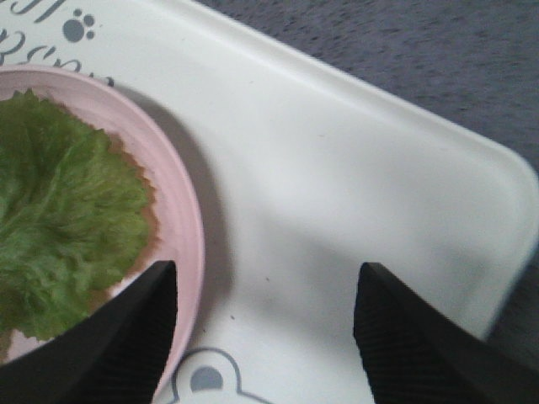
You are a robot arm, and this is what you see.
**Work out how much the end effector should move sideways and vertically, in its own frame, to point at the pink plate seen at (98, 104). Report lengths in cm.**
9.1 centimeters left; 3.2 centimeters up.

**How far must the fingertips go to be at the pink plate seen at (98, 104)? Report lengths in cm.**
Around 16.2 centimeters.

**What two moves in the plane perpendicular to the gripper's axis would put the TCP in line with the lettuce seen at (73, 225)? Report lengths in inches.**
3.9 inches left; 1.0 inches down.

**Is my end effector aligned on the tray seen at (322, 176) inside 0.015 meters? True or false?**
False.

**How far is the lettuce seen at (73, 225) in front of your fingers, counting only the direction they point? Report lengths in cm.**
Around 9.7 centimeters.

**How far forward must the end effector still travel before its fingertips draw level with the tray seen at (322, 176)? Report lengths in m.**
Around 0.112 meters.

